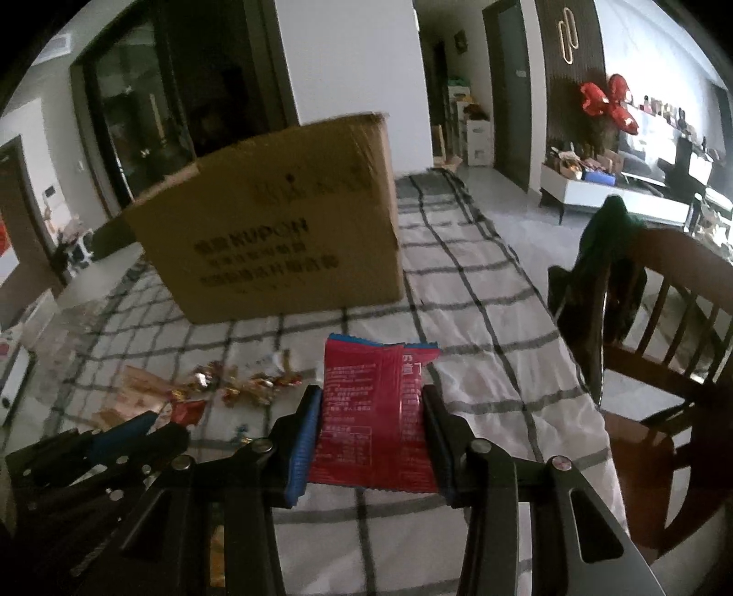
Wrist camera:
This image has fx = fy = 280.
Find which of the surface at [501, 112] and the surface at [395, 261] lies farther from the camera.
The surface at [501, 112].
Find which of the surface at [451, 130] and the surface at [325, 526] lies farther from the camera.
The surface at [451, 130].
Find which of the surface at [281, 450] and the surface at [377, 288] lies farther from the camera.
The surface at [377, 288].
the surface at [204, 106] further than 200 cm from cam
No.
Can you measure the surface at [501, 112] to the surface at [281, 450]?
Approx. 351.5 cm.
